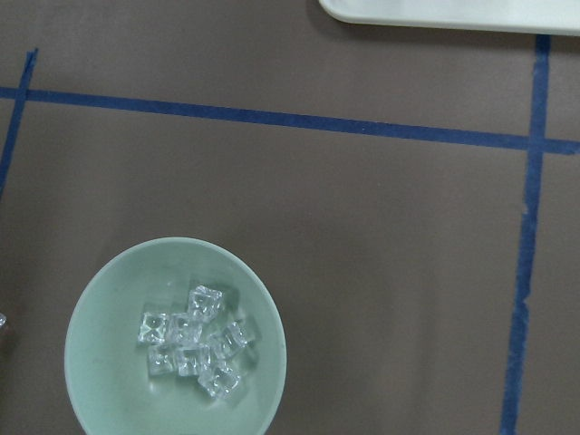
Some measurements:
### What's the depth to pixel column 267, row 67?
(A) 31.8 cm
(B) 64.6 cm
A

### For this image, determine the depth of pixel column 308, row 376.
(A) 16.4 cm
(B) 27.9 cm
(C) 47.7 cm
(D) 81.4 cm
B

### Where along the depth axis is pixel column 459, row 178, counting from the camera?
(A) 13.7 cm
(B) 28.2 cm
B

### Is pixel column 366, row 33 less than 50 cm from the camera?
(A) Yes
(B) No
A

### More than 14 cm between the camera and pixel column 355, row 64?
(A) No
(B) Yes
B

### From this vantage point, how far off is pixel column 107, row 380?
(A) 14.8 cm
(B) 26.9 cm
B

